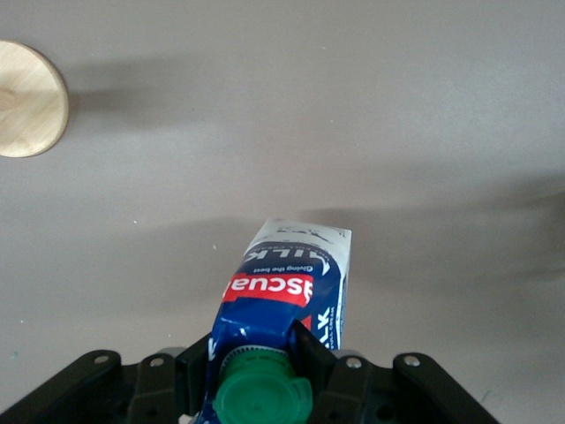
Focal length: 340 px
> Could you estimate how far point column 210, row 173 is from the camera?
15.8 in
> If I'm looking through this camera, how far away is the carton at column 287, row 296?
5.6 in
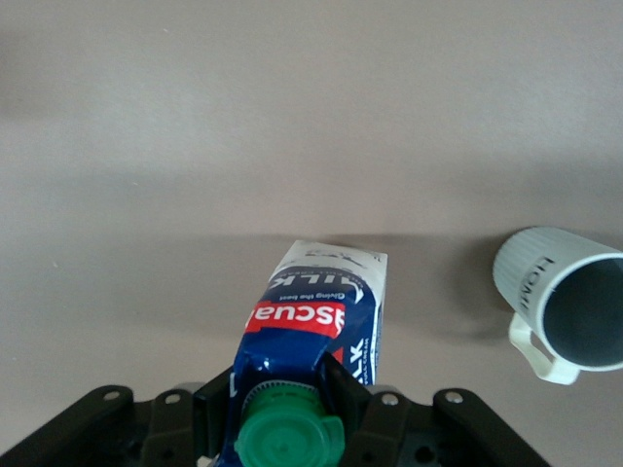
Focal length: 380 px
> Could you estimate how far the blue-and-white milk carton at column 316, row 316 is from the camera?
5.8 in
> If I'm looking through this camera, how far away is point column 225, row 372?
5.4 in
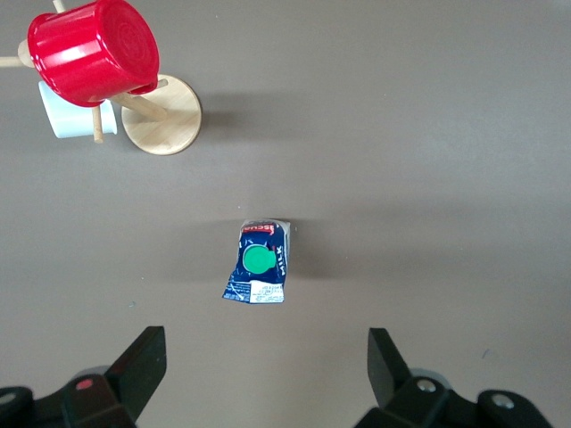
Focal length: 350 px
> Could you estimate how far the milk at column 259, row 260 is from the camera?
15.2 in
> If I'm looking through this camera, how far away is point column 387, row 13?
21.1 in
